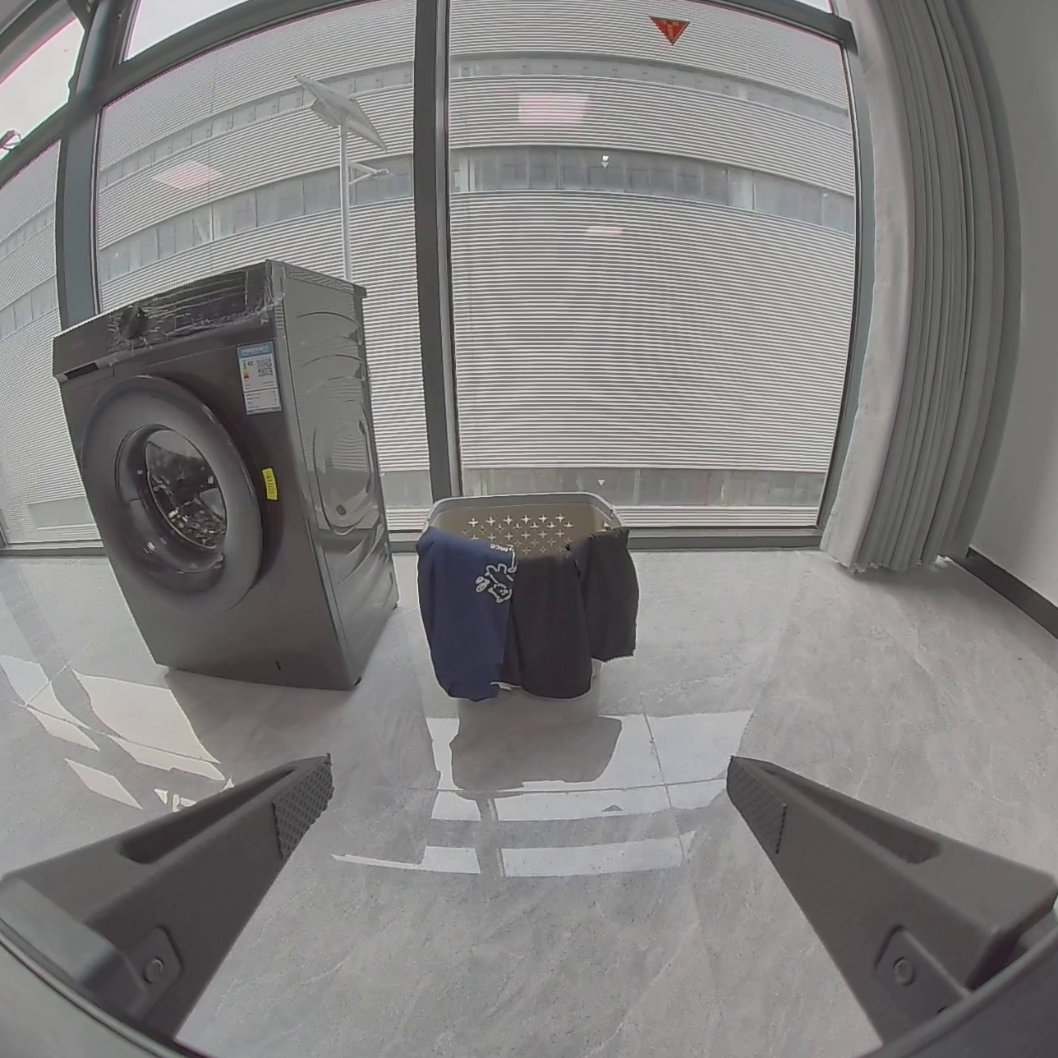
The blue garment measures 15 cm across.
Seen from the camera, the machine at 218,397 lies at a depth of 59 cm.
